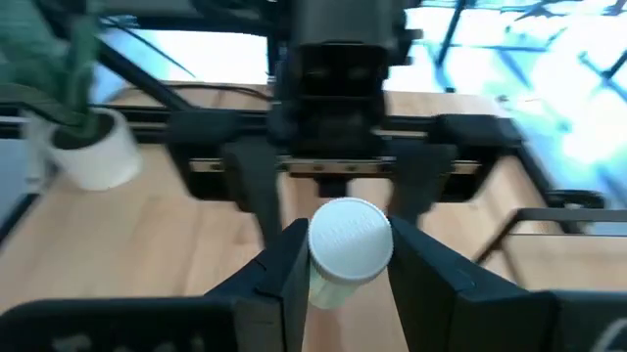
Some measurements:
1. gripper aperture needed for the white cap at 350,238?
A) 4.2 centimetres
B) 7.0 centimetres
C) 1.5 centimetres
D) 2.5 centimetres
D
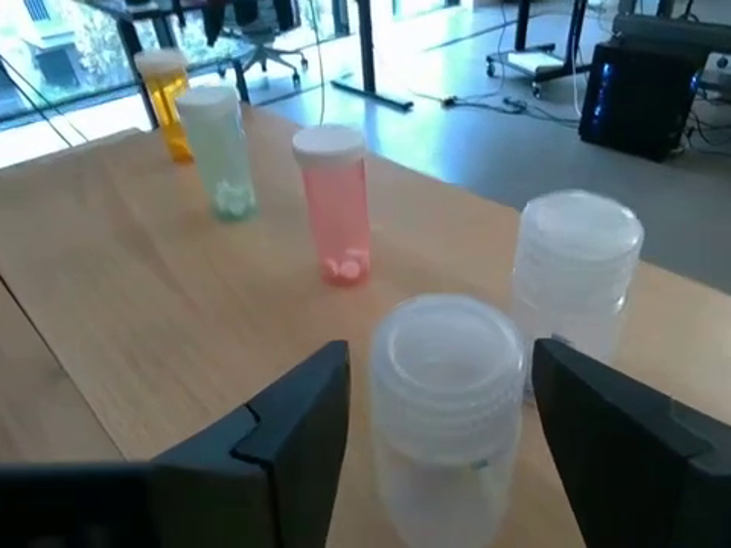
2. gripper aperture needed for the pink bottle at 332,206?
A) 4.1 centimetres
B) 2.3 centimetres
B
